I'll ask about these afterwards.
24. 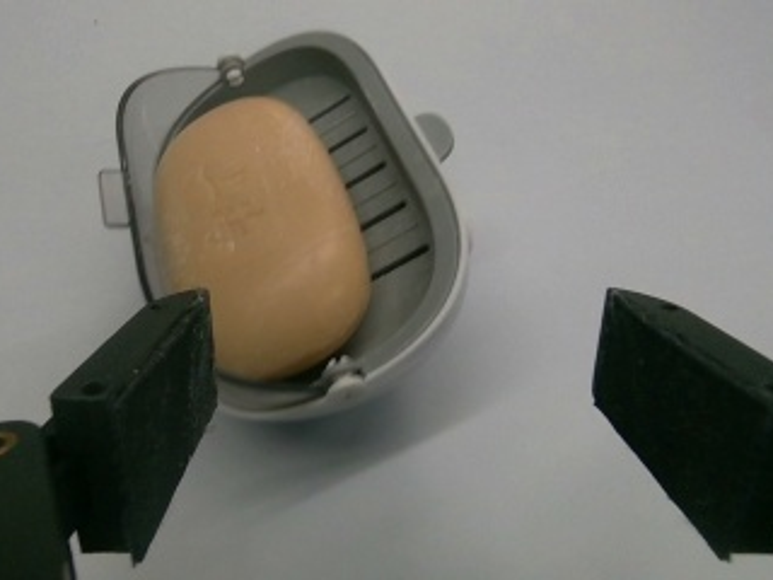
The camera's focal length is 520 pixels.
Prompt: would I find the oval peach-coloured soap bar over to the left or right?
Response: Left.

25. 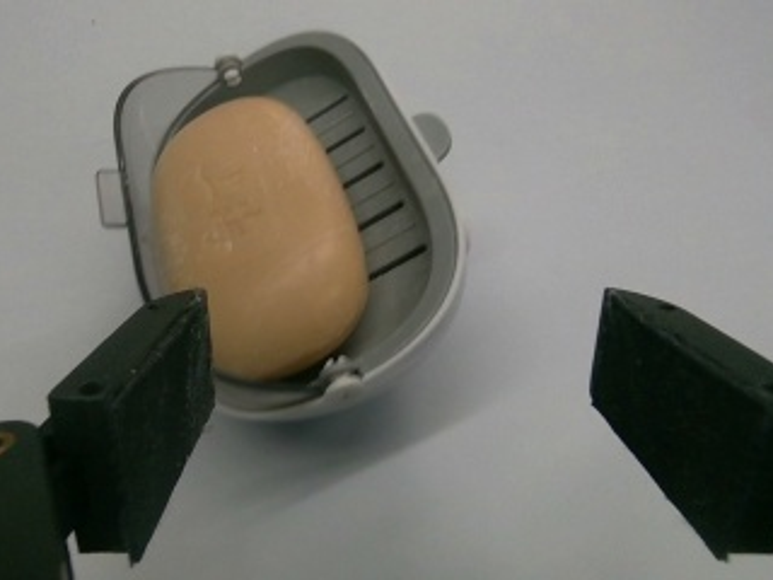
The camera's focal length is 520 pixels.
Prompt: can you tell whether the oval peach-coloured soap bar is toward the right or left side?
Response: Left.

